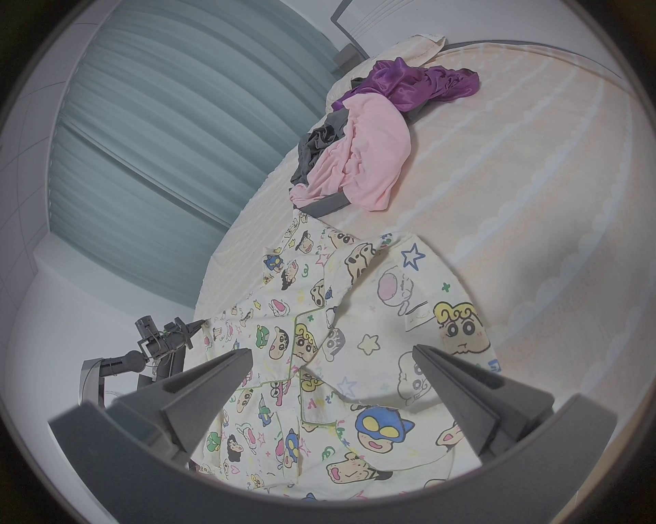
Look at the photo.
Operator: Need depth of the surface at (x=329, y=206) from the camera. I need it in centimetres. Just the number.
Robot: 31.3
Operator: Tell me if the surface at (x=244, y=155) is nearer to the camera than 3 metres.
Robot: Yes.
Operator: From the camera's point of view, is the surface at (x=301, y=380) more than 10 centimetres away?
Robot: Yes.
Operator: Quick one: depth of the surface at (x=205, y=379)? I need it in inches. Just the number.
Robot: 2.1
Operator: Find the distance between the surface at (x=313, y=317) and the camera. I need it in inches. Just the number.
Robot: 9.0
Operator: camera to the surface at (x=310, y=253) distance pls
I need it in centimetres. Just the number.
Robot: 30.3
